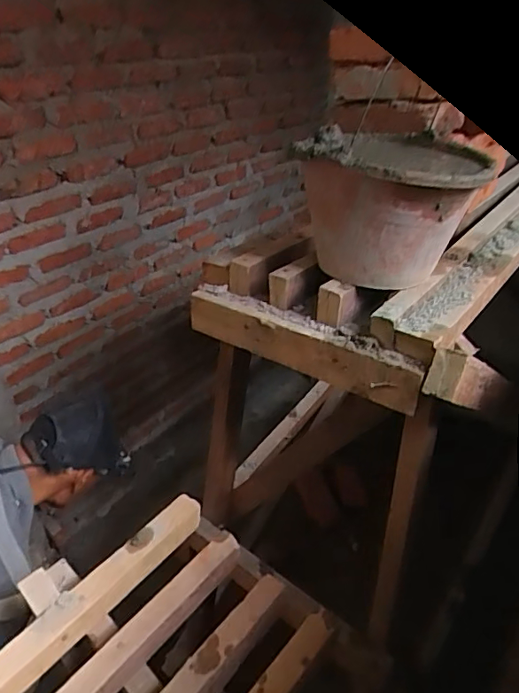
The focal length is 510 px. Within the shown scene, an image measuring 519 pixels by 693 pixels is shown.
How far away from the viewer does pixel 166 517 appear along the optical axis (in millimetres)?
771

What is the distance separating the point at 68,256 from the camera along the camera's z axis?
1.580m

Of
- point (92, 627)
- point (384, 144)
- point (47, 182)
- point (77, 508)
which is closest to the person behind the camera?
point (92, 627)

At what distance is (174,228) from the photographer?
6.215 ft

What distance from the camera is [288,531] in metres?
2.189

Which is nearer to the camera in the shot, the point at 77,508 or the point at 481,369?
the point at 481,369

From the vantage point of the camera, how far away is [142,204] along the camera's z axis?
1.718 m

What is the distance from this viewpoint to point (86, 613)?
2.161 ft

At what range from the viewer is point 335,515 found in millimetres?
2086

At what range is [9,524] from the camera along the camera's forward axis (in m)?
0.896

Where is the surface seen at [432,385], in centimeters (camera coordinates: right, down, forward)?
(20.0, 4.6, 59.5)

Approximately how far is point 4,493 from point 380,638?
2.265ft

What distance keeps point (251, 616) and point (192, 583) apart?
9.7cm

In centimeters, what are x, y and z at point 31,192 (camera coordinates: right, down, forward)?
(-62.0, -41.7, 139.8)

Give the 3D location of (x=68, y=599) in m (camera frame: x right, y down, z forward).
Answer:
(-0.245, 0.324, 0.660)

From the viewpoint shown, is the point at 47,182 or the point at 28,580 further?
the point at 47,182

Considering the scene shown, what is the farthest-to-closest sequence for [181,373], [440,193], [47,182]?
[181,373] > [47,182] > [440,193]

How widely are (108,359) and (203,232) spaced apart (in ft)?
2.063

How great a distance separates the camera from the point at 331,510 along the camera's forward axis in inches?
82.75

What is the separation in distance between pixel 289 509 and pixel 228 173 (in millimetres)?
1418

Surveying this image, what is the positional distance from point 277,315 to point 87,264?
1103 mm

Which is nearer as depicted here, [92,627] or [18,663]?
[18,663]

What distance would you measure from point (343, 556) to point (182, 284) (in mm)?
1237
